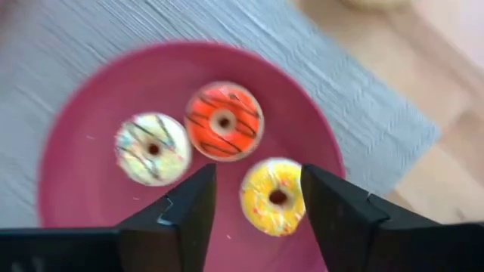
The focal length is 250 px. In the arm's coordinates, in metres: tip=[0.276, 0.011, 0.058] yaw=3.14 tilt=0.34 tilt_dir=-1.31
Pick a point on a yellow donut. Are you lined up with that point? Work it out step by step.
Yellow donut: pixel (274, 196)
Going straight down, the gripper lands at: (265, 162)
Gap right in the picture ≈ 0.006 m
Gap up in the picture ≈ -0.023 m
Picture right, in the arm's axes = (cos(yaw), sin(yaw)) = (cos(3.14), sin(3.14)) = (-1.000, 0.002)
Picture up, in the arm's axes = (-sin(yaw), cos(yaw)) = (-0.002, -1.000)
Move = gap right · picture right + gap up · picture up = 0.006 · (-1.000, 0.002) + (-0.023) · (-0.002, -1.000) = (-0.006, 0.023) m
Goal = tip + move = (0.276, 0.011) + (-0.006, 0.023) = (0.270, 0.034) m
Length of the move = √((-0.006)² + 0.023²) = 0.024 m
Lined up (within 0.02 m)? 0.024 ≥ 0.02, so no
